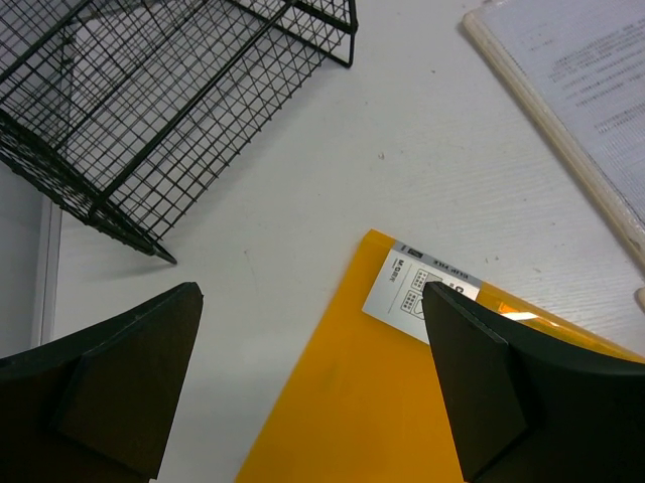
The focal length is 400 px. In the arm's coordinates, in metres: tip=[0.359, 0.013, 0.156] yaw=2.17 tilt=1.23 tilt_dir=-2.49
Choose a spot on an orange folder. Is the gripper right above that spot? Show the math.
Orange folder: pixel (359, 415)
Going straight down, the gripper lands at: (347, 337)
Error right in the image ≈ 0.007 m
Error up in the image ≈ -0.055 m
Image right, in the arm's axes = (cos(yaw), sin(yaw)) = (cos(2.17), sin(2.17)) = (-0.564, 0.826)
Image up, in the arm's axes = (-sin(yaw), cos(yaw)) = (-0.826, -0.564)
Move = error right · image right + error up · image up = 0.007 · (-0.564, 0.826) + (-0.055) · (-0.826, -0.564) = (0.041, 0.037) m
Goal = tip + move = (0.359, 0.013) + (0.041, 0.037) = (0.400, 0.050) m
Distance to move = √(0.041² + 0.037²) = 0.055 m
Lined up (within 0.02 m)? 0.055 ≥ 0.02, so no
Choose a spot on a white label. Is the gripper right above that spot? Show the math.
White label: pixel (408, 269)
Going straight down, the gripper lands at: (347, 337)
Error right in the image ≈ 0.047 m
Error up in the image ≈ 0.048 m
Image right, in the arm's axes = (cos(yaw), sin(yaw)) = (cos(2.17), sin(2.17)) = (-0.564, 0.826)
Image up, in the arm's axes = (-sin(yaw), cos(yaw)) = (-0.826, -0.564)
Move = error right · image right + error up · image up = 0.047 · (-0.564, 0.826) + 0.048 · (-0.826, -0.564) = (-0.066, 0.012) m
Goal = tip + move = (0.359, 0.013) + (-0.066, 0.012) = (0.293, 0.025) m
Distance to move = √((-0.066)² + 0.012²) = 0.067 m
Lined up (within 0.02 m)? 0.067 ≥ 0.02, so no
